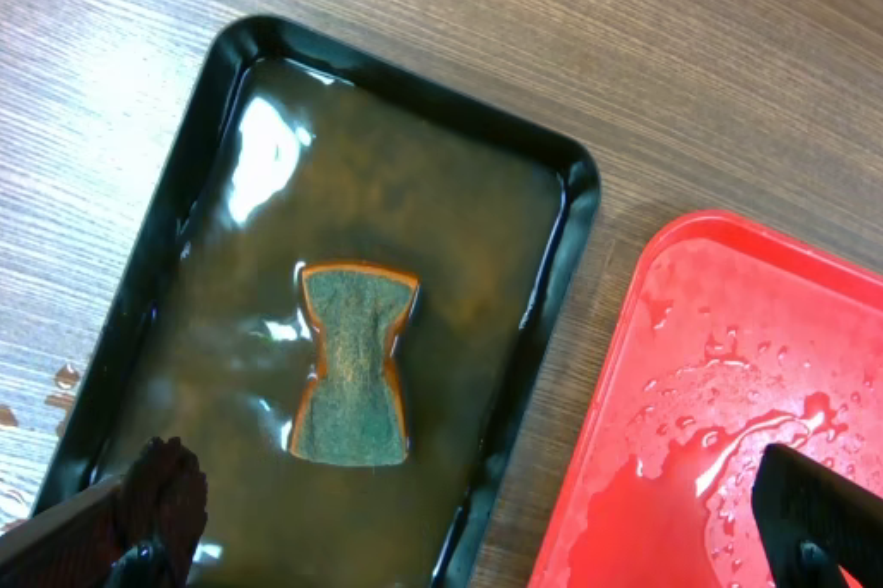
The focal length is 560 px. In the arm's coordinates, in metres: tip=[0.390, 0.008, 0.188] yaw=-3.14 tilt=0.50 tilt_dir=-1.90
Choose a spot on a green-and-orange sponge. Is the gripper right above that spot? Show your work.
Green-and-orange sponge: pixel (354, 365)
Going straight down, the gripper lands at: (407, 351)
Offset right in the picture ≈ -0.026 m
Offset up in the picture ≈ -0.004 m
Picture right, in the arm's axes = (cos(yaw), sin(yaw)) = (cos(-3.14), sin(-3.14)) = (-1.000, -0.002)
Picture up, in the arm's axes = (-sin(yaw), cos(yaw)) = (0.002, -1.000)
Move = offset right · picture right + offset up · picture up = -0.026 · (-1.000, -0.002) + (-0.004) · (0.002, -1.000) = (0.026, 0.004) m
Target = tip + move = (0.390, 0.008) + (0.026, 0.004) = (0.416, 0.012) m
Length of the move = √(0.026² + 0.004²) = 0.026 m
Lined up (within 0.02 m)? 0.026 ≥ 0.02, so no
